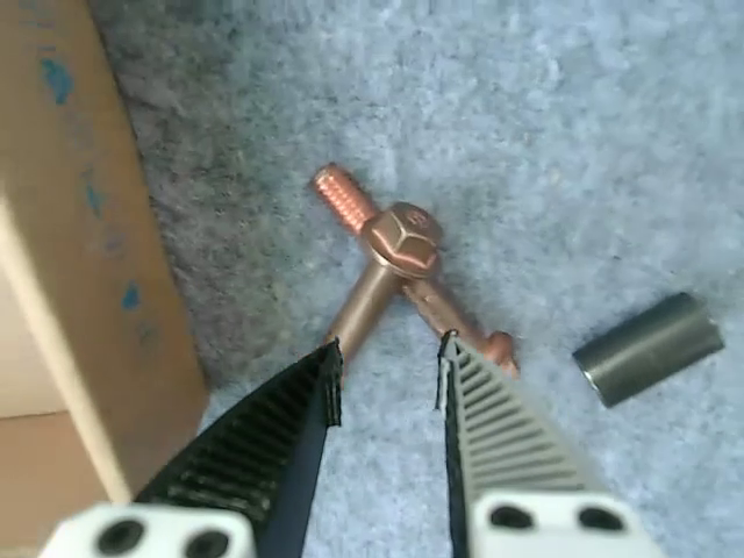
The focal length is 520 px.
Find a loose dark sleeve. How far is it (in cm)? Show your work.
Location: (648, 348)
Edge pixels: (632, 318), (665, 378)
Size in pixels = √((665 − 632)² + (378 − 318)²) = 68 px
Actual size ≈ 1.8 cm
Distance from the camera = focal length × actual size ÷ size in pixels = 520 × 1.8 ÷ 68 = 13.8 cm
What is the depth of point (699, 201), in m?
0.14
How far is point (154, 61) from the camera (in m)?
0.12
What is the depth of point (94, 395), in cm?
10.1
